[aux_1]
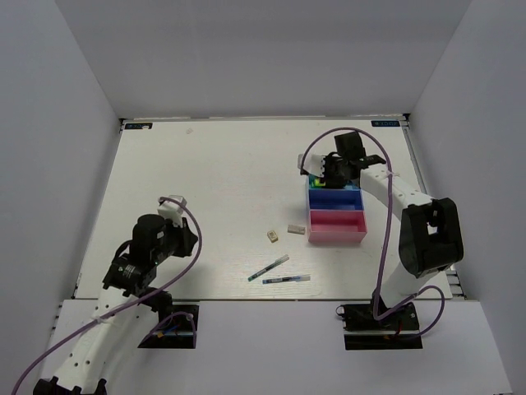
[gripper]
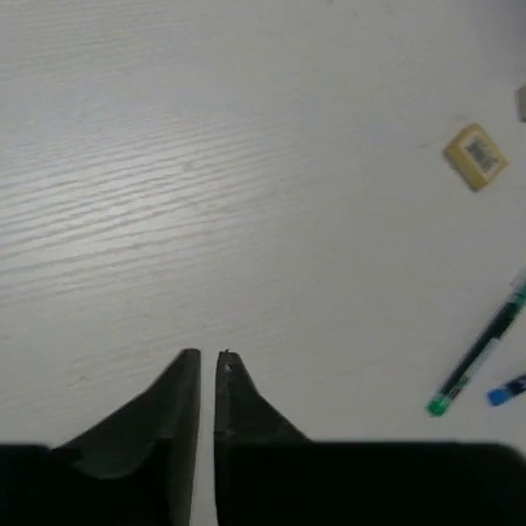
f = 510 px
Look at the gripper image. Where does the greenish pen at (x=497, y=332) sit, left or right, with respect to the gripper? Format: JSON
{"result": "right"}

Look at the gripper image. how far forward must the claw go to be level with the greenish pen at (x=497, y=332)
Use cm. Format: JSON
{"result_cm": 10.3}

